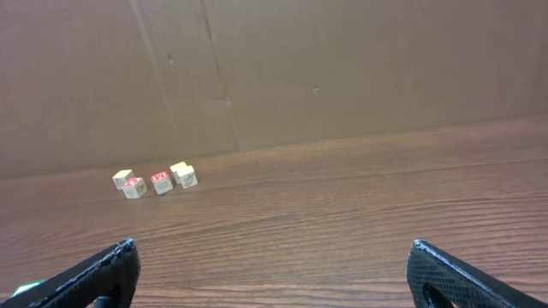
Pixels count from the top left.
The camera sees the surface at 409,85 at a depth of 55 centimeters.
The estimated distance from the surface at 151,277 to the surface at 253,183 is 23 centimeters.
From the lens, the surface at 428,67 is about 54 centimeters away.
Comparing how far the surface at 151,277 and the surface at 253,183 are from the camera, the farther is the surface at 253,183.
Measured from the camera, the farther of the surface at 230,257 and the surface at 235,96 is the surface at 235,96.
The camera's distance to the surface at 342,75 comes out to 56 centimeters.
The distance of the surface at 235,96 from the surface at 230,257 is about 36 centimeters.
